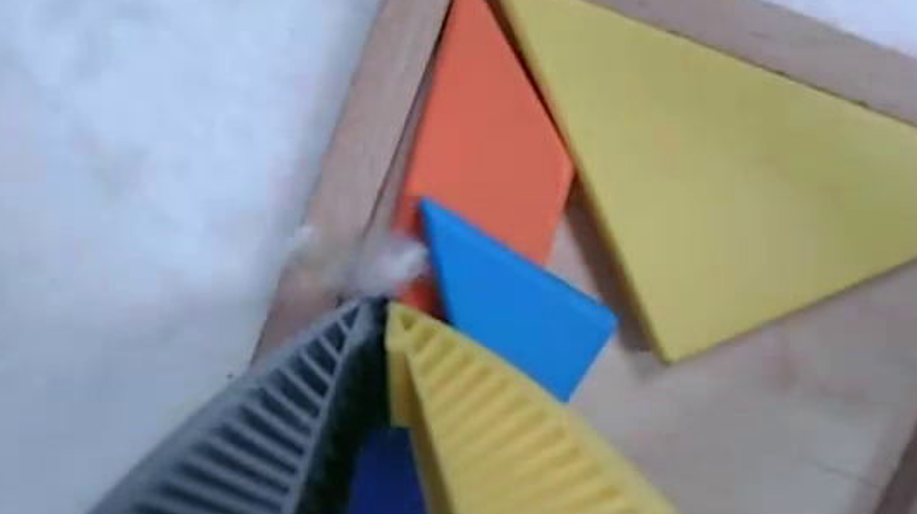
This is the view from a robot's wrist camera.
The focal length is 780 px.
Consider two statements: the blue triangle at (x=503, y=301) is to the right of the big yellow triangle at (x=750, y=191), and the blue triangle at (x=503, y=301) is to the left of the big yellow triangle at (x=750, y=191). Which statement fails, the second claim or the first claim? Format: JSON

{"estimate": "the first claim"}

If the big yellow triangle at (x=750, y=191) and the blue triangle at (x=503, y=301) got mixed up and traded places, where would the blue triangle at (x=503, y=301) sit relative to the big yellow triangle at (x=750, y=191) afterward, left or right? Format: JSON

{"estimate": "right"}

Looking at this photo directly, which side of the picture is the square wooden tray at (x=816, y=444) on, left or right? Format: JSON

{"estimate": "right"}

